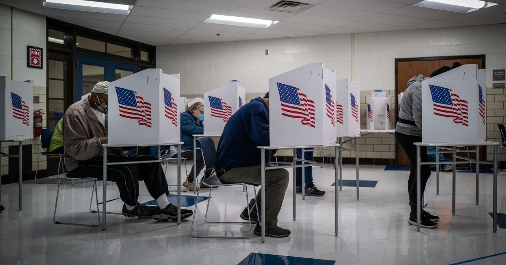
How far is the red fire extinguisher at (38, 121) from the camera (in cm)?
563.9
